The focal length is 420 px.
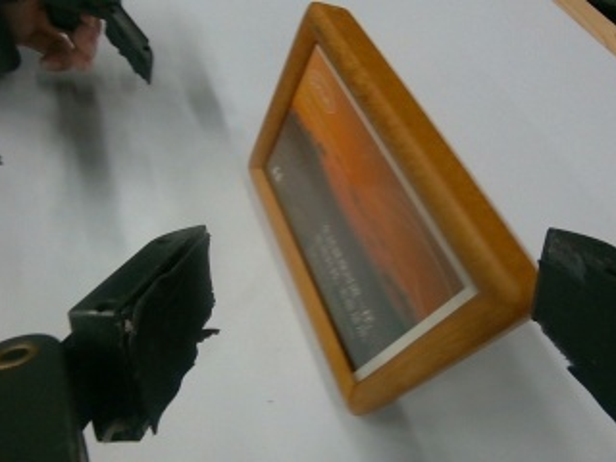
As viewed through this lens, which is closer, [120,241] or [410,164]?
[410,164]

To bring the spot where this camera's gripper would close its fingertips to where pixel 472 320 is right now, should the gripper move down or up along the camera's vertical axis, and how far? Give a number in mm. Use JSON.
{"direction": "down", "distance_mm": 25}

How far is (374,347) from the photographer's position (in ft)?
0.628

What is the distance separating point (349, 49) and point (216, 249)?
146 millimetres

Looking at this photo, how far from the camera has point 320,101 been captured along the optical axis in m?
0.208

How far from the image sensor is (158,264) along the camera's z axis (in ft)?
0.251

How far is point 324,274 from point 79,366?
6.36 inches

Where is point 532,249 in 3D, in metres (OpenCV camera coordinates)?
(0.141, 0.012, 0.255)

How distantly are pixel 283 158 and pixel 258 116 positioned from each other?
0.295ft

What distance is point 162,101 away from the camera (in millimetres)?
334

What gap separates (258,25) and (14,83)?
20.6 cm

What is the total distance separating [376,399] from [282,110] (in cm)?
15.9

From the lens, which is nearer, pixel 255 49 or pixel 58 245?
pixel 58 245

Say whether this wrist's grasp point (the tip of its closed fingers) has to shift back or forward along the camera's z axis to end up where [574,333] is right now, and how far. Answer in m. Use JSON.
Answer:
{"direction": "back", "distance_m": 0.032}

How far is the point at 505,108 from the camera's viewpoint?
31.2cm

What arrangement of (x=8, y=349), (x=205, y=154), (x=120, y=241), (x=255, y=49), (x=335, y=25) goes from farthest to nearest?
(x=255, y=49) > (x=205, y=154) > (x=120, y=241) > (x=335, y=25) > (x=8, y=349)

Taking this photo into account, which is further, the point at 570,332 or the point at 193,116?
the point at 193,116

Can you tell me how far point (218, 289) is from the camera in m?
0.255

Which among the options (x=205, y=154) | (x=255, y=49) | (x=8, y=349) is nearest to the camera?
(x=8, y=349)

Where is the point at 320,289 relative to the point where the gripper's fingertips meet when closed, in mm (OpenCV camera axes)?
(-8, 25, 114)

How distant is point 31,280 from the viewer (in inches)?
10.46

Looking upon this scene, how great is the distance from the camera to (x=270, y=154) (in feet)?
0.850

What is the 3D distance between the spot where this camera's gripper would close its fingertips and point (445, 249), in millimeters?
53

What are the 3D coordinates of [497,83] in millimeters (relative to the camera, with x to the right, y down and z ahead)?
(151, -117, 325)

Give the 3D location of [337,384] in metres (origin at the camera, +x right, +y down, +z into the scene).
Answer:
(0.015, 0.079, 0.215)

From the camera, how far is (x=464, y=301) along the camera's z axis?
0.145 metres

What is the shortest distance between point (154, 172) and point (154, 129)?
0.131 ft
